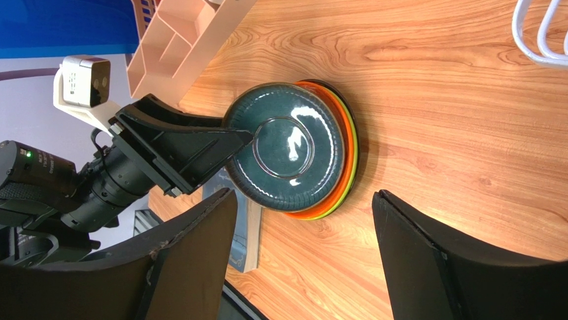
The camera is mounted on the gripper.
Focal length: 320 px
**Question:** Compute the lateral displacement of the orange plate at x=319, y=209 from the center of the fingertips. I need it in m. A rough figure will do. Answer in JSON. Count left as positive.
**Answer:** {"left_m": -0.02}

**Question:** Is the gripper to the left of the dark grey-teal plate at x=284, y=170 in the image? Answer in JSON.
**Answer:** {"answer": false}

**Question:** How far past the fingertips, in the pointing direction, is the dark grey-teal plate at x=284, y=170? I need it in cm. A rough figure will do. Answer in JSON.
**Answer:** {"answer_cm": 13}

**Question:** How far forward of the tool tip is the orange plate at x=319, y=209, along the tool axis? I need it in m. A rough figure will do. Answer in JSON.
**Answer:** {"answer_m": 0.09}

